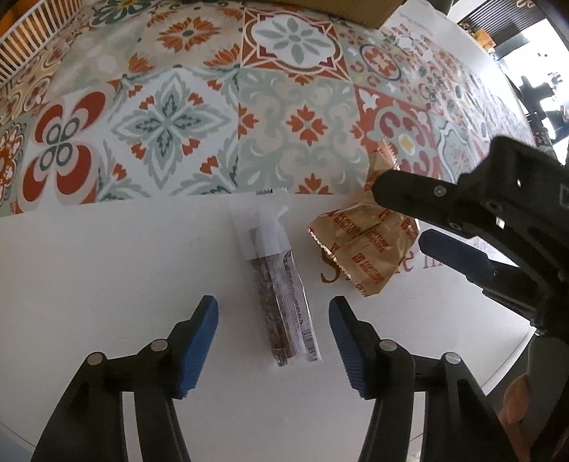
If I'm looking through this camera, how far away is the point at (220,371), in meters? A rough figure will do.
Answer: 0.12
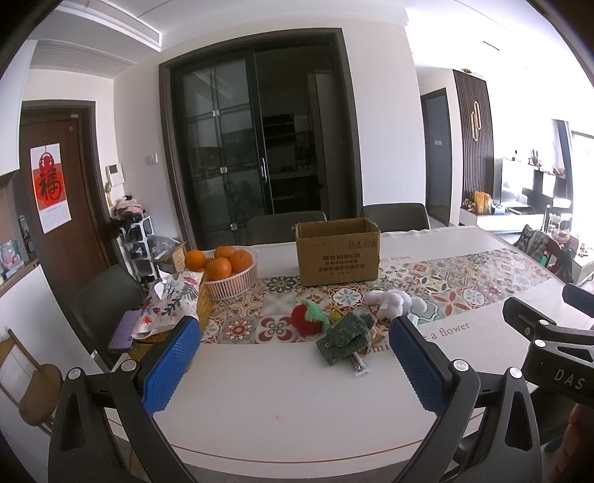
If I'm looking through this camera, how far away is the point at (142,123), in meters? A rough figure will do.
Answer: 1.44
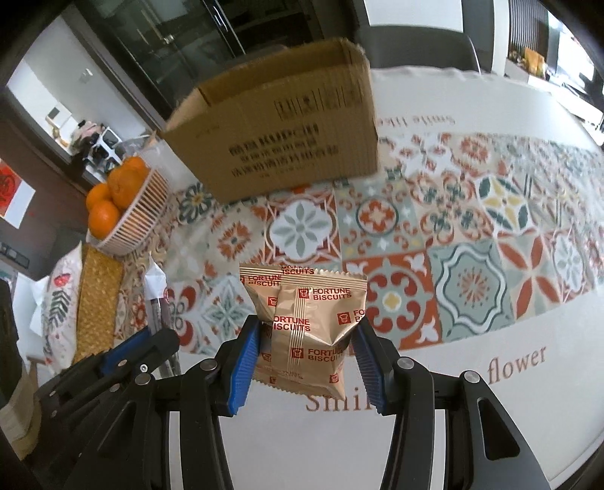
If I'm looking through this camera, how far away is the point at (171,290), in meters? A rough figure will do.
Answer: 0.30
